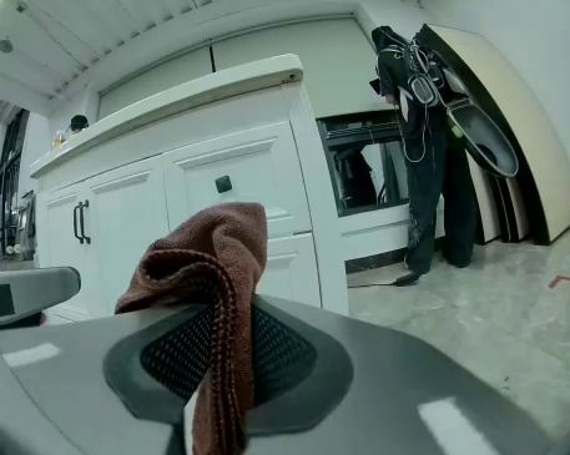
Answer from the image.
Which is the more faraway one, the surface at (70, 239) or the surface at (313, 96)? -> surface at (313, 96)
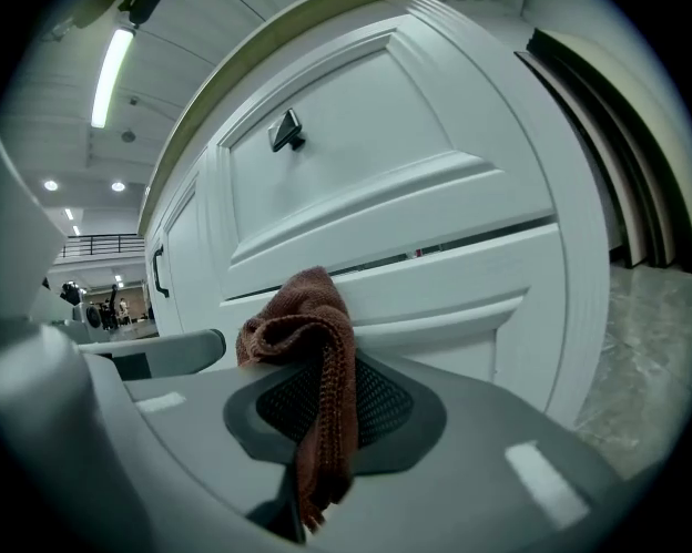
Which is the more faraway one, the surface at (260, 245) or the surface at (324, 241)? -> surface at (260, 245)
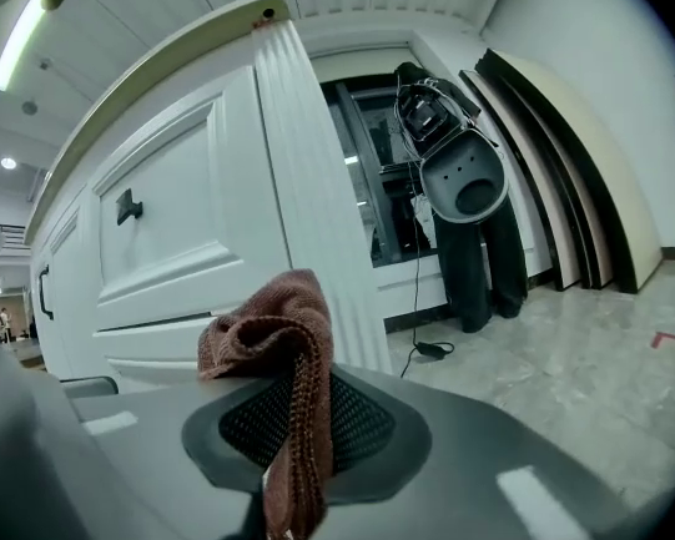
Which is the more faraway one, the surface at (270, 334) or the surface at (223, 287)? -> surface at (223, 287)
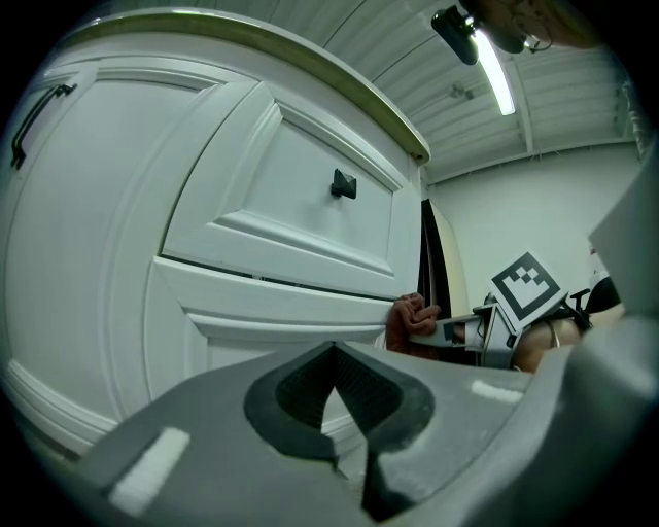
Which is the more faraway one, the surface at (348, 397) or the surface at (354, 206)? -> surface at (354, 206)
